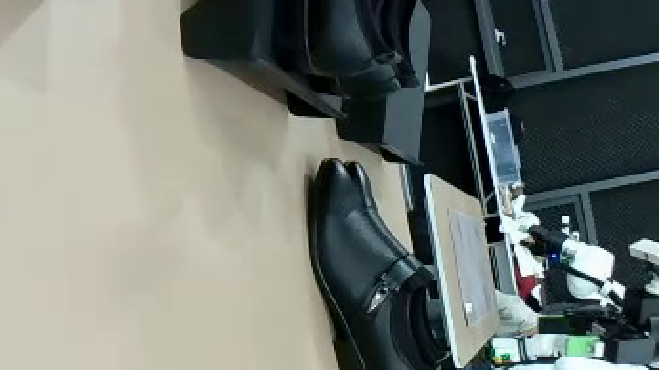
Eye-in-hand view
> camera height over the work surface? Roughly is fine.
0.26 m
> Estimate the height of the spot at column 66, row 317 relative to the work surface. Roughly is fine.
0.00 m
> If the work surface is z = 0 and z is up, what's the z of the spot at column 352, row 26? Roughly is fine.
0.14 m
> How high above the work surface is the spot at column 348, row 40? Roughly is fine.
0.13 m
